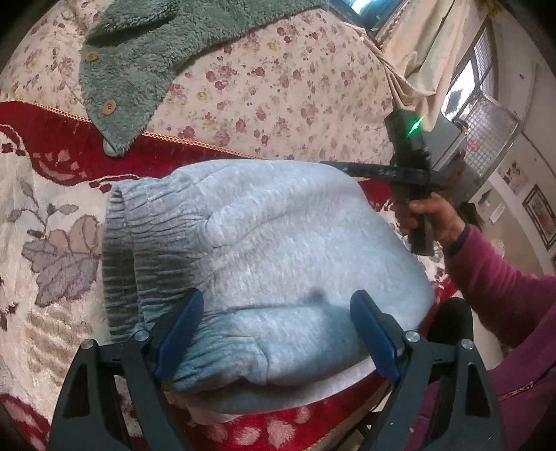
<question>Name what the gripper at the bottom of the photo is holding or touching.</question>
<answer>Soft blue-grey fabric</answer>
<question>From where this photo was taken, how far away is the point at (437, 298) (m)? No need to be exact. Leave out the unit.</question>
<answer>0.42</answer>
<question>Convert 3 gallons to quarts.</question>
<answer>12 quarts</answer>
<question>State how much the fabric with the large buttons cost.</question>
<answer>Can't tell from the photo</answer>
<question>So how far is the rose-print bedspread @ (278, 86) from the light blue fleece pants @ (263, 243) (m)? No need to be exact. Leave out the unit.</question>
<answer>0.46</answer>
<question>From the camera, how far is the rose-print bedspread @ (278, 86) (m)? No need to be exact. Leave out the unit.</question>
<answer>0.42</answer>
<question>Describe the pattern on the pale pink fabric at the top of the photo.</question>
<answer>Small scattered flowers</answer>
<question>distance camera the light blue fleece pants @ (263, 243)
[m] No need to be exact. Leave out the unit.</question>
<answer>0.13</answer>
